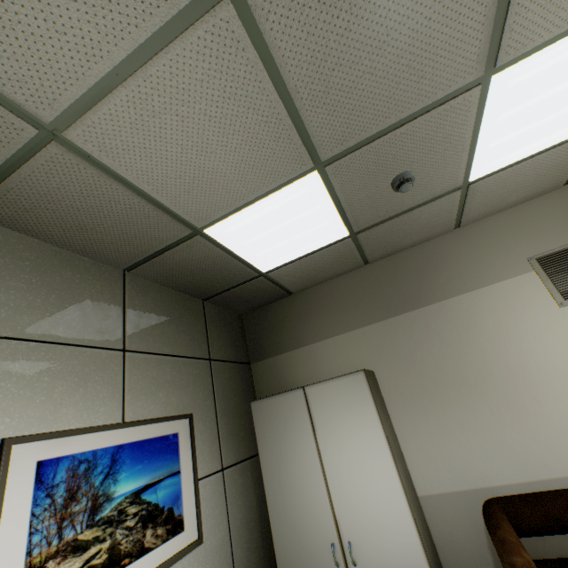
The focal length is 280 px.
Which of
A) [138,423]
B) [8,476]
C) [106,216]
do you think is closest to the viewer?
[8,476]

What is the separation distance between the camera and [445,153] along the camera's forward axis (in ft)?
6.57

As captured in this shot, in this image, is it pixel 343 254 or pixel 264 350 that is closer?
pixel 343 254

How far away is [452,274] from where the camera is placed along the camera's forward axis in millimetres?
2988

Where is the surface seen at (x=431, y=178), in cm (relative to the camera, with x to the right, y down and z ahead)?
(116, -82, 222)

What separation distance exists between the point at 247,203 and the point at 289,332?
1.98m

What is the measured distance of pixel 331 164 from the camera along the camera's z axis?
6.10ft

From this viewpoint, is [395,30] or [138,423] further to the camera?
[138,423]

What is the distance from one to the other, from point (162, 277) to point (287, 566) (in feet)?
8.71

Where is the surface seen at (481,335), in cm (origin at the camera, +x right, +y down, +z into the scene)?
(189, 50, 272)

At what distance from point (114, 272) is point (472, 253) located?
3422 mm

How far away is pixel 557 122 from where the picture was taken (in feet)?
6.51

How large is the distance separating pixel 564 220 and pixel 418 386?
2.11 metres

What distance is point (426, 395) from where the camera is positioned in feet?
9.08

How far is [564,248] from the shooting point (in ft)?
8.67

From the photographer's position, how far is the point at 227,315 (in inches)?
142

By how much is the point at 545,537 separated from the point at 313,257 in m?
2.89

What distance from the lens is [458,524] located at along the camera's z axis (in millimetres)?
2400

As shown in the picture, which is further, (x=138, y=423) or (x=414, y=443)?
(x=414, y=443)

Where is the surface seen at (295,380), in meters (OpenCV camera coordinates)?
(0.14, 1.14, 3.36)

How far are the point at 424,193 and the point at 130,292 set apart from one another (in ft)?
8.52

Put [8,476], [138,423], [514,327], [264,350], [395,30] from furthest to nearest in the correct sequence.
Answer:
1. [264,350]
2. [514,327]
3. [138,423]
4. [8,476]
5. [395,30]

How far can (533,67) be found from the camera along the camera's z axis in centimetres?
156
